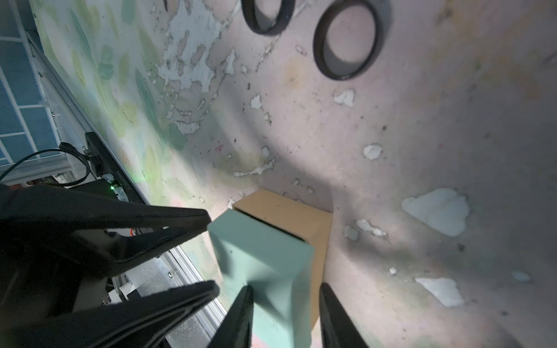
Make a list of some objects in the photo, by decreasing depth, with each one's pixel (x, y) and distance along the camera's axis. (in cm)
1. tan cardboard box: [312, 225]; 9.7 cm
2. black ring: [323, 24]; 7.6 cm

